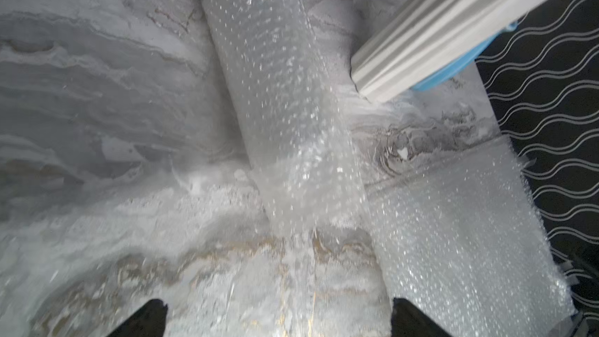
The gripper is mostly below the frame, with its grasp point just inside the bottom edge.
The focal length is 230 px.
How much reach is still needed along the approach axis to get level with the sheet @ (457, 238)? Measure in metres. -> roughly 0.224 m
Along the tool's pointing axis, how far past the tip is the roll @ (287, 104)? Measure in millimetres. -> roughly 134 mm
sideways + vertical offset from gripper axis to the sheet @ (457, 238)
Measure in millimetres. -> right 274 mm, then down 145 mm
